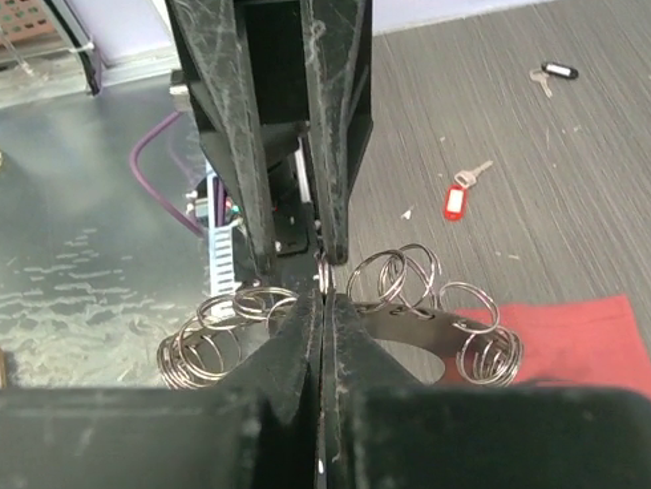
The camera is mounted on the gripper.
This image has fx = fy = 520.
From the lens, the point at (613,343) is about 50 cm away.
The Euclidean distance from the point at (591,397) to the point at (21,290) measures 70 cm.
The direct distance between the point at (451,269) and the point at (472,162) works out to 15 cm.
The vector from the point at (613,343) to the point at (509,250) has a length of 14 cm.
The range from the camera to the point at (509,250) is 57 cm.
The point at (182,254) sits 62 cm from the camera.
